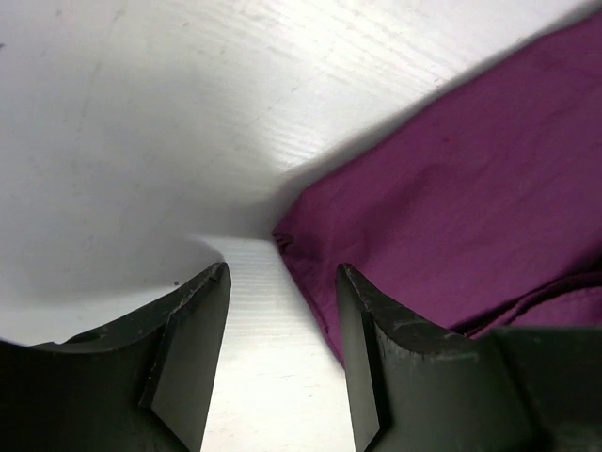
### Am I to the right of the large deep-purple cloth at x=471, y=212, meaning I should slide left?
no

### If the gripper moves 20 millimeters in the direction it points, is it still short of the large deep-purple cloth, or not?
yes

